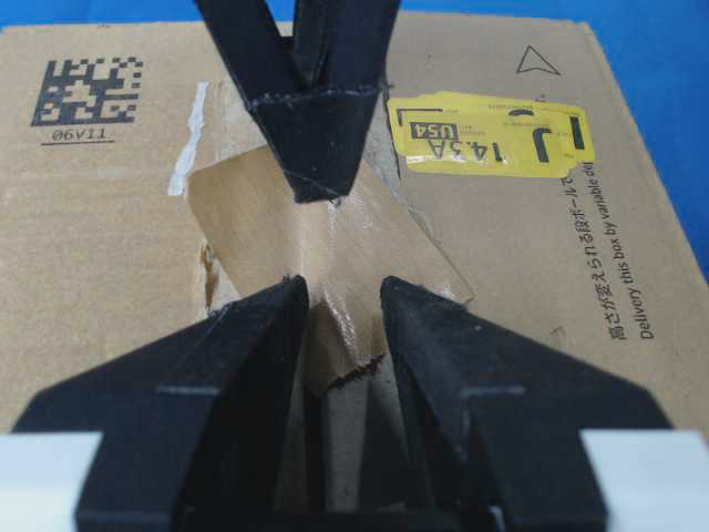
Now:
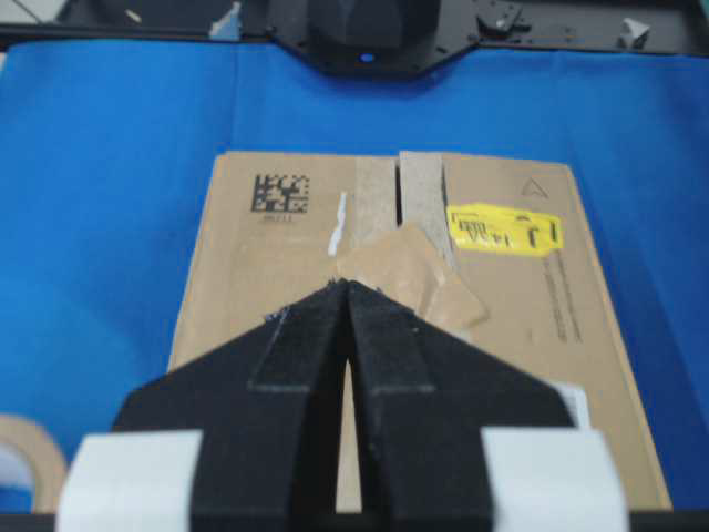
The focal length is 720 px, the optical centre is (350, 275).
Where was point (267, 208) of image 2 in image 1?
[61, 119]
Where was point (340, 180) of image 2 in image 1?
[198, 60]
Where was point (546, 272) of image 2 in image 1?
[572, 205]
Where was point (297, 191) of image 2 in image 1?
[119, 84]
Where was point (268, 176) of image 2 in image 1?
[70, 62]
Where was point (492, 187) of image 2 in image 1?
[465, 63]
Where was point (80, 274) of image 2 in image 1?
out of view
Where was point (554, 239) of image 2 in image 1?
[579, 146]
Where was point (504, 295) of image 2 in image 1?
[501, 255]
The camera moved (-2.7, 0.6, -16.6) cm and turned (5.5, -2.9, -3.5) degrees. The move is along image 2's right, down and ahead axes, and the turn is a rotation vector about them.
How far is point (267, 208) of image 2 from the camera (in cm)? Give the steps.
Same point in image 1: (61, 119)
Lens distortion: small
Without the rotation = (61, 119) rotated by (-5.5, 2.9, 3.5) degrees = (115, 177)
Parallax in x = 115 − 267 = -152 px
Pixels from centre = 115 − 350 = -235 px
Depth = (focal length × move right − pixels from centre × move ahead) / parallax = (720 × (-2.7) − (-235) × (-16.6)) / (-152) = (-1944 − 3901) / (-152) = -5845 / (-152) = 38.5 cm
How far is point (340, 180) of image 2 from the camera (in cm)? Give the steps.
Same point in image 1: (198, 60)
Lens distortion: small
Without the rotation = (198, 60) rotated by (-5.5, 2.9, 3.5) degrees = (250, 127)
Parallax in x = 250 − 340 = -90 px
Pixels from centre = 250 − 350 = -100 px
Depth = (focal length × move right − pixels from centre × move ahead) / parallax = (720 × (-2.7) − (-100) × (-16.6)) / (-90) = (-1944 − 1660) / (-90) = -3604 / (-90) = 40.0 cm
